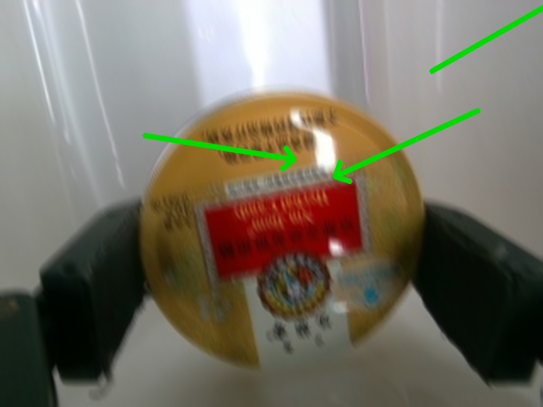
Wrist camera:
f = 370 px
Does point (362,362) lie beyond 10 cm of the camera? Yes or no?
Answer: Yes.
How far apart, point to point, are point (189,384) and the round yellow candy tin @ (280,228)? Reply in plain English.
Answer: roughly 15 cm
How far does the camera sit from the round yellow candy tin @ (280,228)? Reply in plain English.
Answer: 8 cm.
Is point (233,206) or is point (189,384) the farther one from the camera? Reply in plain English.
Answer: Point (189,384) is more distant.
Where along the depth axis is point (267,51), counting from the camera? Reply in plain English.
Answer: 17 cm, roughly.
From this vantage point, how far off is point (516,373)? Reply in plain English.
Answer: Roughly 7 cm.
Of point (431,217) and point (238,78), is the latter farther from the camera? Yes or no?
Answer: Yes.
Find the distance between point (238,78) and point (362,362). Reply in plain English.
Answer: ~17 cm
